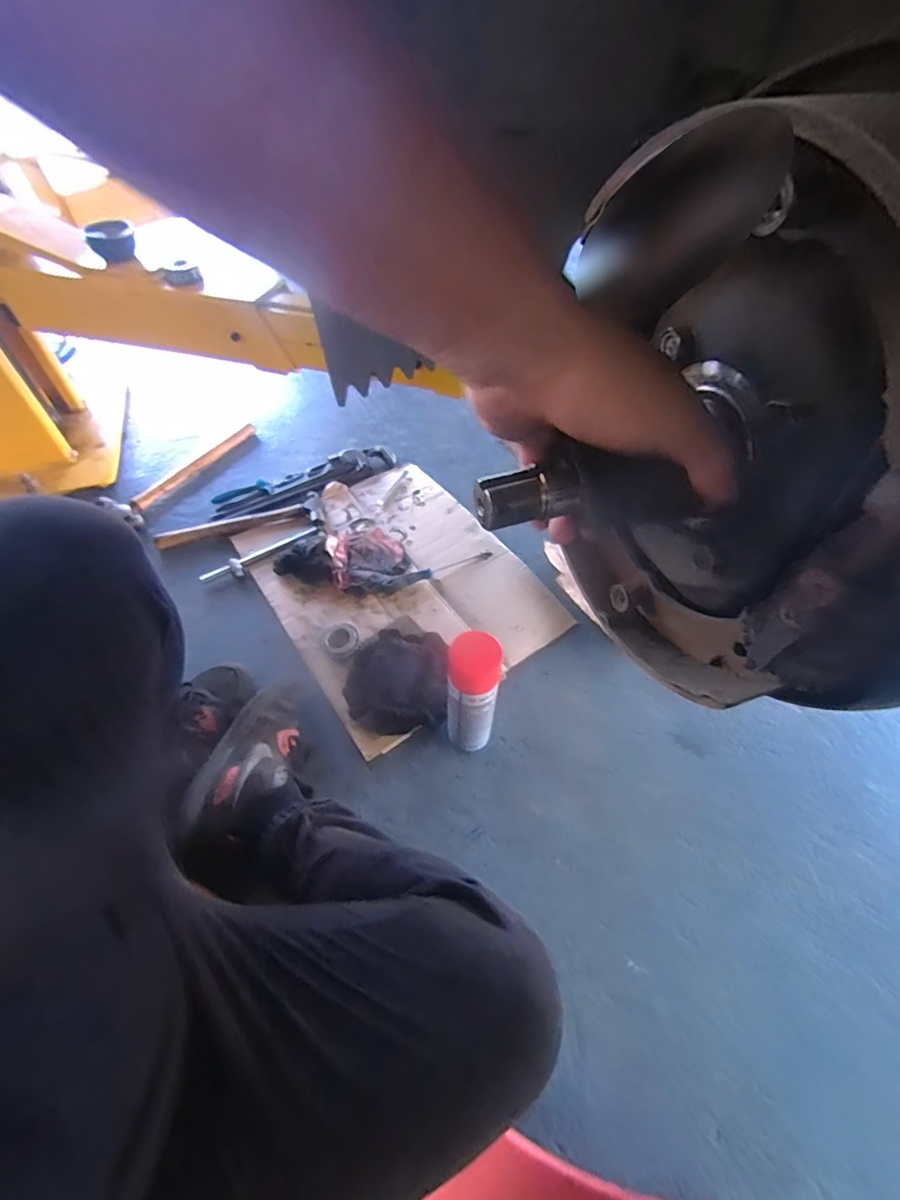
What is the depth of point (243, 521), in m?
1.018
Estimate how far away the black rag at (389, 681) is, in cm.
80.8
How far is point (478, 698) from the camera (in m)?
0.647
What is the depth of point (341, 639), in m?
0.855
